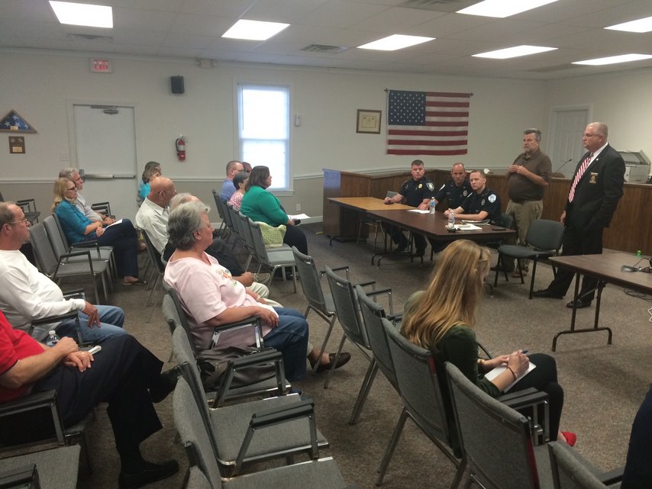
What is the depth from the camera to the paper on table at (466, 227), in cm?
523.4
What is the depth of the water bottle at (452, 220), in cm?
539.5
